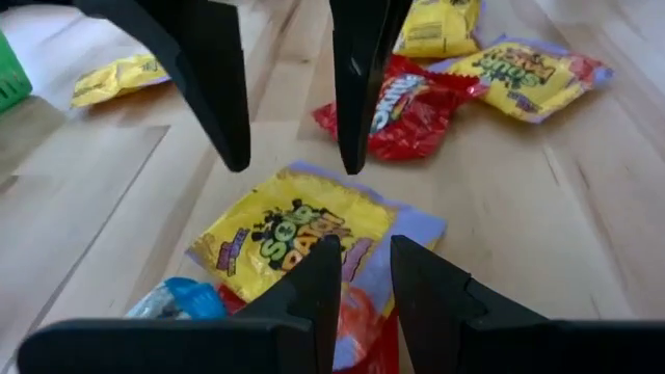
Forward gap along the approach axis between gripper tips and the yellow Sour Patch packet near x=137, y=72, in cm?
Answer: 16 cm
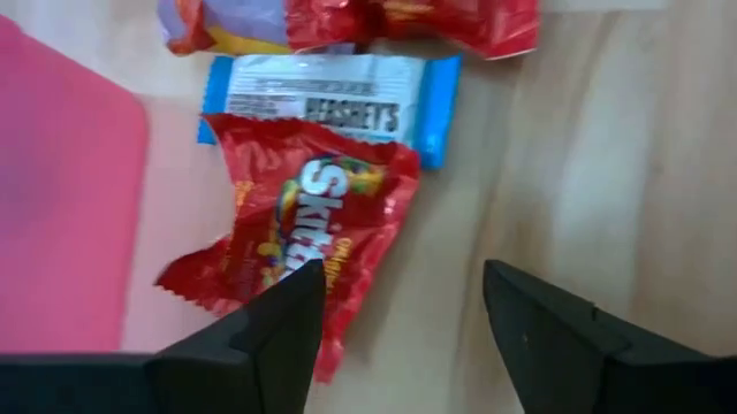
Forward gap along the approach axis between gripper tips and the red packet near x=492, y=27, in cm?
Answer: 2 cm
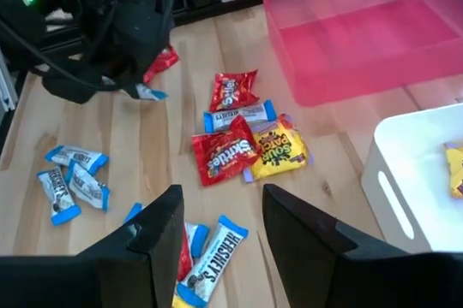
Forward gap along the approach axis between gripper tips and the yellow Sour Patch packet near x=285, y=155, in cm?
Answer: 20 cm
